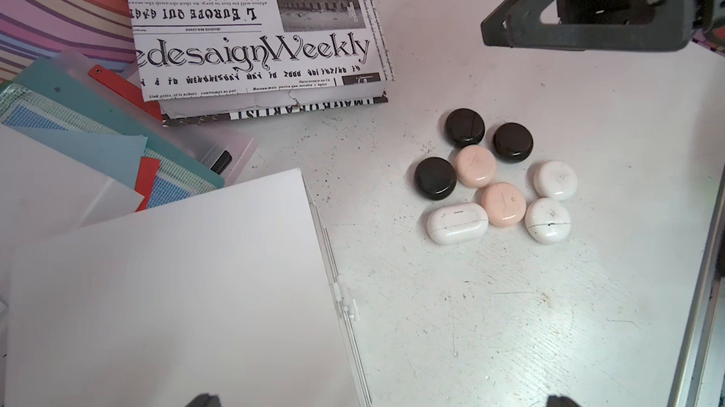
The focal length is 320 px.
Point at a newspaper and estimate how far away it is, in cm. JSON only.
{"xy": [243, 25], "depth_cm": 33.5}
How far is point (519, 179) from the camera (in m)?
0.385
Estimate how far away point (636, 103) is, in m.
0.434
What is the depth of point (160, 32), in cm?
30.7
